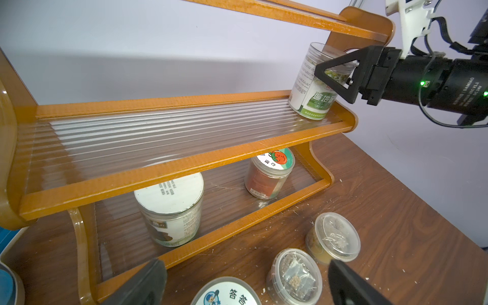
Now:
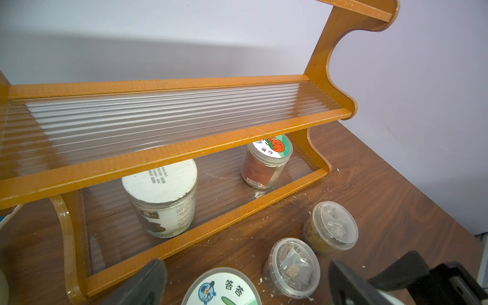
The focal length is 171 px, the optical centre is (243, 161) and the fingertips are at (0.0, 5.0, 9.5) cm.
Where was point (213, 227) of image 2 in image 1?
[217, 237]
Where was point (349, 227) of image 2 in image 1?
[351, 239]
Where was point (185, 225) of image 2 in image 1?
[191, 234]
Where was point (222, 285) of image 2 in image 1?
[226, 294]
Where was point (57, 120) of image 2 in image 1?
[77, 136]
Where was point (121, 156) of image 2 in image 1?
[135, 171]
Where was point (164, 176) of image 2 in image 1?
[173, 188]
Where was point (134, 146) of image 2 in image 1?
[147, 160]
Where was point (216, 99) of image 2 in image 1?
[222, 114]
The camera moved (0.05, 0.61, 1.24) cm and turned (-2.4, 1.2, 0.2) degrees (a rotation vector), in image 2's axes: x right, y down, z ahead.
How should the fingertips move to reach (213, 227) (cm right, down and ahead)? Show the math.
Match in image 1: (217, 237)
Lens distortion: small
Without the rotation = (217, 237) rotated by (2.4, -1.2, -0.2) degrees = (214, 229)
Shift in y = 229 - 227 = 2 px, too small to triangulate
Depth ≈ 27.7 cm
Right of the camera ≈ -5.0 cm
Down from the camera ≈ 10.0 cm
Offset = (right, down, depth) - fingertips = (-5.0, 10.0, 27.7) - (0.0, 5.0, 9.5) = (-5.0, 5.0, 18.2) cm
Is that point where the fingertips would close? no
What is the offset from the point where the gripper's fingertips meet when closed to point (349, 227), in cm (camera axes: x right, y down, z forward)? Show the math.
Match in image 1: (351, 239)
Lens distortion: small
Without the rotation = (351, 239) rotated by (2.4, -1.2, -0.2) degrees = (344, 229)
Shift in x = 344 - 349 = -5 px, too small to triangulate
Depth ≈ 28.5 cm
Right of the camera ≈ 17.6 cm
Down from the camera ≈ 10.3 cm
Offset = (right, down, depth) - fingertips = (17.6, 10.3, 28.5) - (0.0, 5.0, 9.5) = (17.6, 5.3, 19.0) cm
Is that point where the fingertips would close? no
